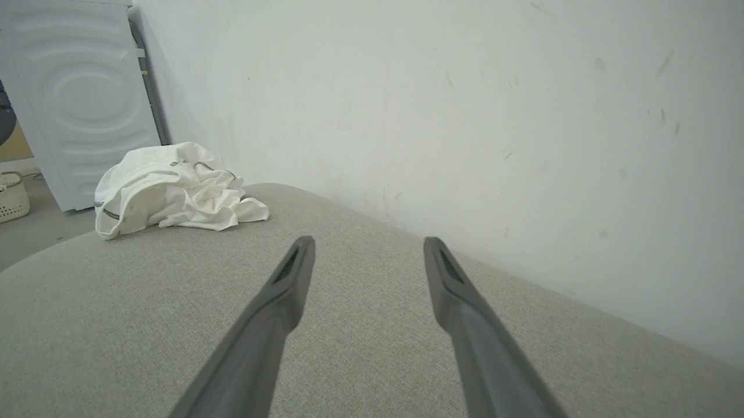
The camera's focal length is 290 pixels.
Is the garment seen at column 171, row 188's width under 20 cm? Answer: Yes
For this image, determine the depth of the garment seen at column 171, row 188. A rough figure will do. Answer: In camera coordinates, the garment seen at column 171, row 188 has a depth of 16 in.
